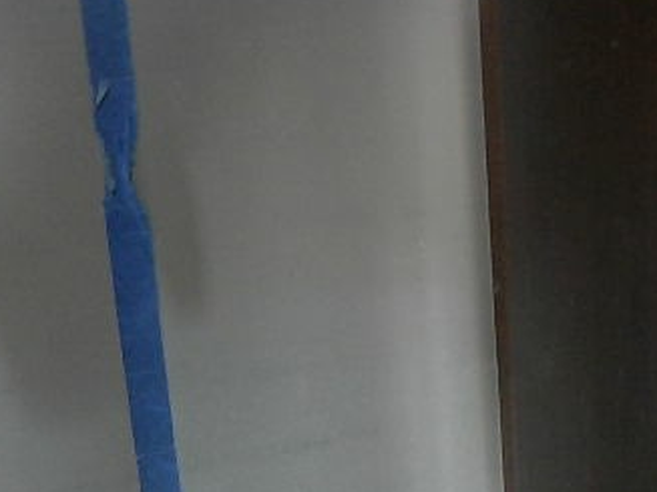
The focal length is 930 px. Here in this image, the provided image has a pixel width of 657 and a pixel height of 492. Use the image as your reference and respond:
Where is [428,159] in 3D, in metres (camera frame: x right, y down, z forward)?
(0.027, -0.023, 0.254)

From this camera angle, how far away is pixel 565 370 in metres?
0.226

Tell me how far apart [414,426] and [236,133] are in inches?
3.79

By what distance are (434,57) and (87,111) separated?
0.293 ft

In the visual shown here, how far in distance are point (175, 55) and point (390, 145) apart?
0.193ft

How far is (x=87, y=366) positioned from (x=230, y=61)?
84 mm

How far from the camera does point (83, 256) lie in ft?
0.772

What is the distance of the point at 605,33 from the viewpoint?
7.50 inches

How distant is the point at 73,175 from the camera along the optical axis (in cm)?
23.2

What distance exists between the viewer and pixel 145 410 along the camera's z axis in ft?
0.802

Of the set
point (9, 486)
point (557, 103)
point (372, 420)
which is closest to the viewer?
point (557, 103)

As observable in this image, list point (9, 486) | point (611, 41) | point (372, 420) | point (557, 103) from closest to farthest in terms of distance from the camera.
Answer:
point (611, 41)
point (557, 103)
point (9, 486)
point (372, 420)

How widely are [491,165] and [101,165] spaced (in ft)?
0.332

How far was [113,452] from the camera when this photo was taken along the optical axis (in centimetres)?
24.4

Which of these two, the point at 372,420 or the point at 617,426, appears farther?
the point at 372,420

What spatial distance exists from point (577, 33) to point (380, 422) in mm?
120

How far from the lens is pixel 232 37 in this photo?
23.7cm

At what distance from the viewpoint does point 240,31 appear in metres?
0.237

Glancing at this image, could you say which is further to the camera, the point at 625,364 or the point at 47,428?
the point at 47,428

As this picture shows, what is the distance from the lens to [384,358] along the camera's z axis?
259mm

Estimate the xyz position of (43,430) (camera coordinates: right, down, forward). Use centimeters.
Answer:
(-7.1, 4.6, 23.9)

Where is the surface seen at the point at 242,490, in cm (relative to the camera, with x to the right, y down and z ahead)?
(-2.4, 6.7, 25.4)

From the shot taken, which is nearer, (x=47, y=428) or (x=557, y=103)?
(x=557, y=103)
